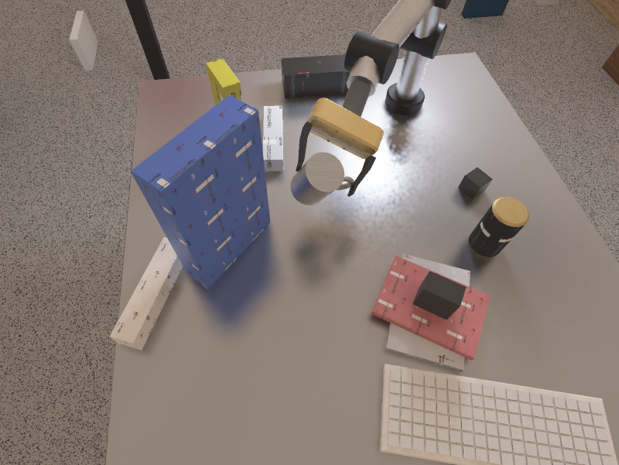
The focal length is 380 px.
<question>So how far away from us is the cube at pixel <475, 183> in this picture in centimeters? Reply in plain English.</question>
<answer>The cube at pixel <475, 183> sits about 82 cm away.</answer>
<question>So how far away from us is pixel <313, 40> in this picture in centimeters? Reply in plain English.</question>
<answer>Pixel <313, 40> sits about 266 cm away.</answer>
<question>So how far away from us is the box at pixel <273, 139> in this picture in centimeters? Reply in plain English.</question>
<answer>The box at pixel <273, 139> sits about 88 cm away.</answer>
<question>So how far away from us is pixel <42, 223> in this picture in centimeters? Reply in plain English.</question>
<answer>Pixel <42, 223> sits about 181 cm away.</answer>
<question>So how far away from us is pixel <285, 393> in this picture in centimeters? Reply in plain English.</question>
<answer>Pixel <285, 393> sits about 63 cm away.</answer>
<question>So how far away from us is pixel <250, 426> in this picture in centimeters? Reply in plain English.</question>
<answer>Pixel <250, 426> sits about 60 cm away.</answer>
